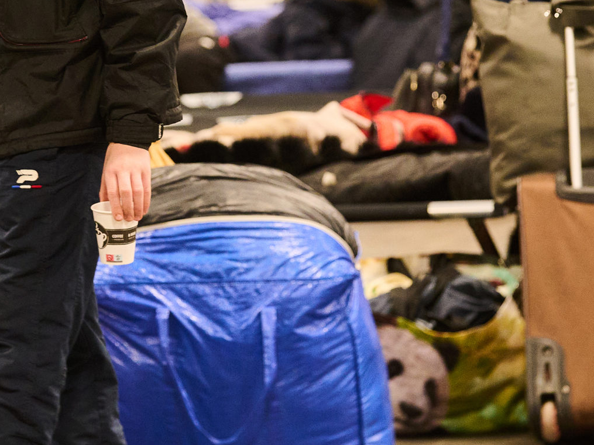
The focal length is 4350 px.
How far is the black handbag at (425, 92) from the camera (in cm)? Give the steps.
Edge pixels: (392, 94), (458, 94)
Physical size ~ 17.3 cm
Size in pixels = 458 - 392 = 66 px
Distance from the camera = focal length * physical size / size in pixels = 4350 * 17.3 / 66 = 1140.2 cm
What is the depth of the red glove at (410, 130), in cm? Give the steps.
Edge pixels: (373, 136), (453, 128)
Physical size ~ 20.4 cm
Size in pixels = sqrt((453 - 373)**2 + (136 - 128)**2) = 80 px
Distance from the camera = focal length * physical size / size in pixels = 4350 * 20.4 / 80 = 1109.2 cm
